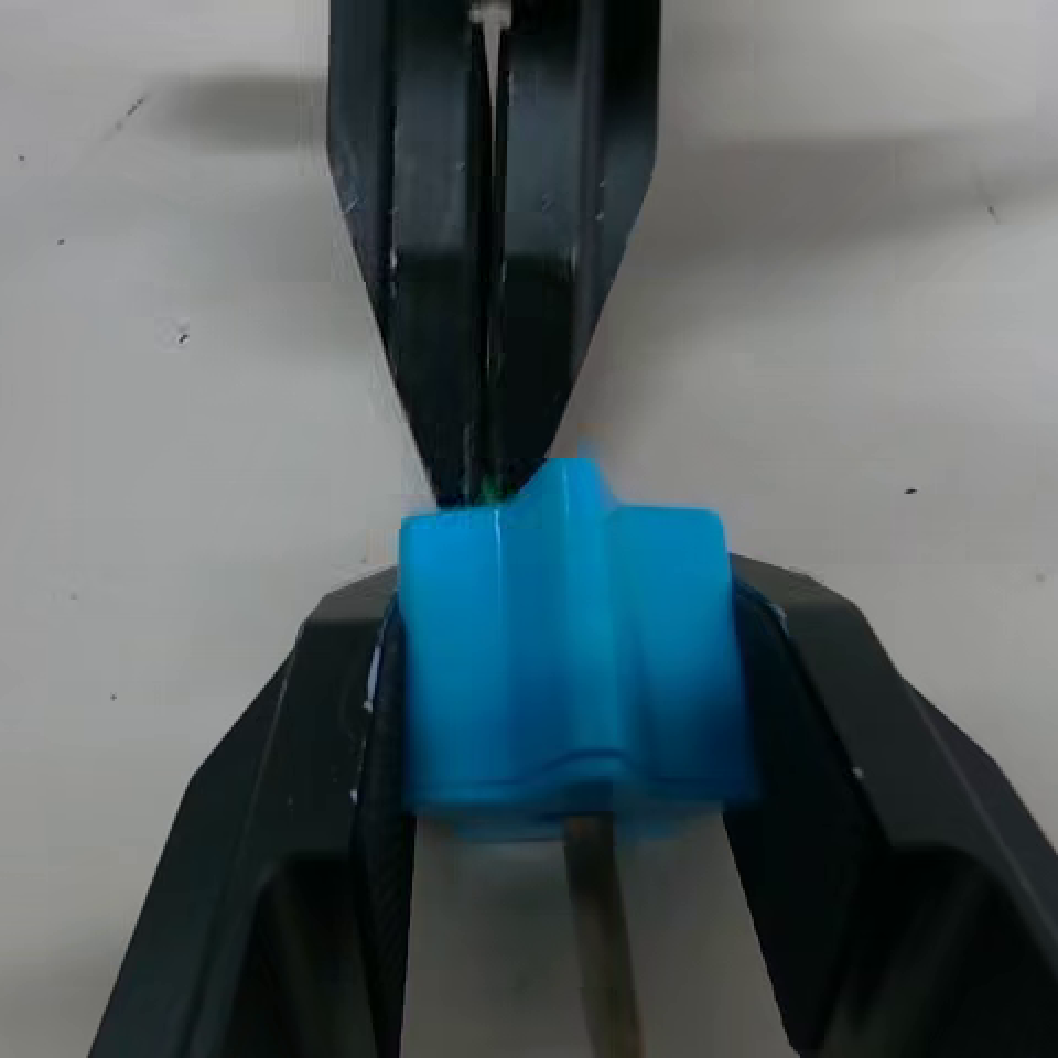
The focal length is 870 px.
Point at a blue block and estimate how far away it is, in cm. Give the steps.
Position in the image: (567, 611)
Edge pixels: (409, 661), (733, 625)
Size in the image = √((733 − 409)² + (661 − 625)²) = 326 px
Actual size ≈ 2.9 cm
Distance = focal length × actual size / size in the image = 870 × 2.9 / 326 = 7.7 cm
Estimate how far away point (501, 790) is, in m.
0.071
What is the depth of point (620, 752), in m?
0.067
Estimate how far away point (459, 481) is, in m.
0.088
